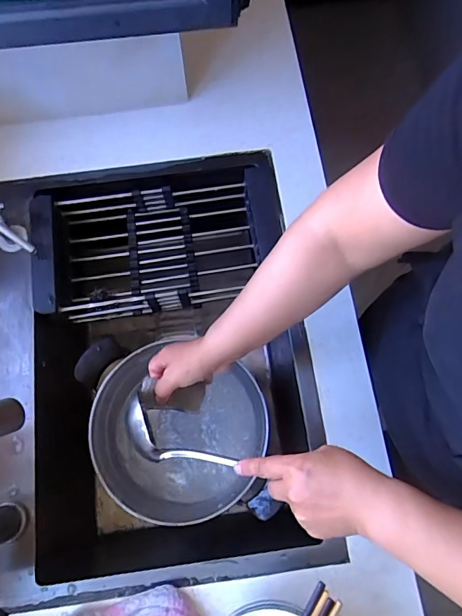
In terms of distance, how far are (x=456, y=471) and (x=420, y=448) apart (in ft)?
0.15

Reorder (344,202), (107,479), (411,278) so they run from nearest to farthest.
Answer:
(344,202)
(411,278)
(107,479)

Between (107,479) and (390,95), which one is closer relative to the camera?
(107,479)

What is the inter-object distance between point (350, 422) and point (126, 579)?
0.33 meters

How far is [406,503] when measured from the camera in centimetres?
37.1

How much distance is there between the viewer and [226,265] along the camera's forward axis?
2.375ft

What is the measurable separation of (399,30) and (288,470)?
1.70 m

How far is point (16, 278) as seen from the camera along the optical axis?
620 mm

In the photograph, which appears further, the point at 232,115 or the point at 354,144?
the point at 354,144

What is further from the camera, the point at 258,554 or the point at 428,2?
the point at 428,2

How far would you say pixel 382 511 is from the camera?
0.37 meters

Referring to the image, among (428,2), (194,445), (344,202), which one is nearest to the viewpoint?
(344,202)

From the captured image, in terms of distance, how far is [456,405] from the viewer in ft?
1.02

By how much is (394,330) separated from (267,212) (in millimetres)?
290

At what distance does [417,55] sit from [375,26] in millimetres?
195

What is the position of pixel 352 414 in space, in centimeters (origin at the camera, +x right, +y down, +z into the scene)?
(15.8, 13.9, 56.1)

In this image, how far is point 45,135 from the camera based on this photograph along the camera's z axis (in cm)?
69.2

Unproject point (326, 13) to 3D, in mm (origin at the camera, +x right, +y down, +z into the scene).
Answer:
(323, -1000, 1472)

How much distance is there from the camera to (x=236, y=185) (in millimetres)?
714

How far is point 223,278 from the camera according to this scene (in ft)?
2.37

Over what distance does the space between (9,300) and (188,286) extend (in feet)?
0.87

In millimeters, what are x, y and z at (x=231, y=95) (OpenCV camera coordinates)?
(1, -358, 728)

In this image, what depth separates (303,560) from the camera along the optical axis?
1.712 feet
